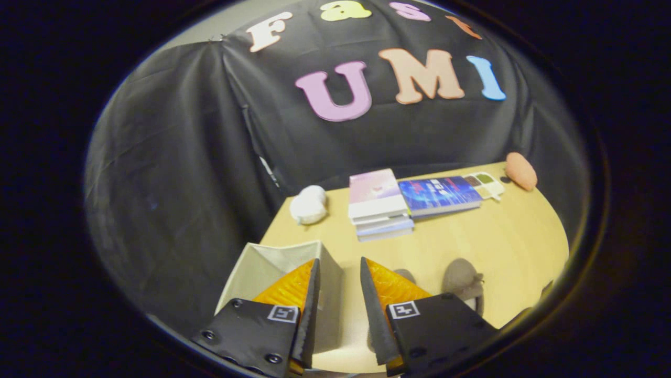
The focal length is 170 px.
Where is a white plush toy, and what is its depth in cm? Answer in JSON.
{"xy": [308, 211], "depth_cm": 61.6}
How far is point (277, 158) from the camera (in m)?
0.919
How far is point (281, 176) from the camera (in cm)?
98.3
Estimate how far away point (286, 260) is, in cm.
36.2
